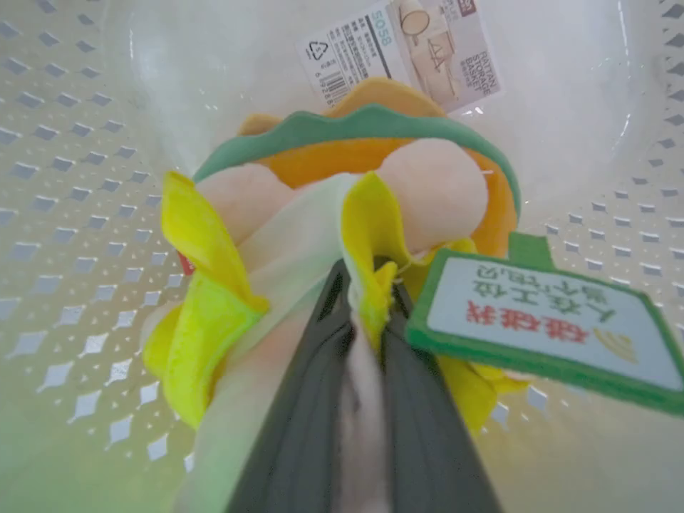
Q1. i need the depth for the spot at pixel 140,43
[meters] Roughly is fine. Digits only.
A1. 0.17

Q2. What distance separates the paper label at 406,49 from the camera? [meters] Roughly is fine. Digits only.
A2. 0.17

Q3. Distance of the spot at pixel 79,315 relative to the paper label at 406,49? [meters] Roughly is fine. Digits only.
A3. 0.18

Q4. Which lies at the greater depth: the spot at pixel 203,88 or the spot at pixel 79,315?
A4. spot at pixel 203,88

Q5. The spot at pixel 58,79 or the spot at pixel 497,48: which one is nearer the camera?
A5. spot at pixel 58,79

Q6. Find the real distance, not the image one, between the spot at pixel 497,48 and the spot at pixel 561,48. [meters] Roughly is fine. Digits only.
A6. 0.03

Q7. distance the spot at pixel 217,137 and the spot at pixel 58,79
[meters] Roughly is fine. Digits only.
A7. 0.07

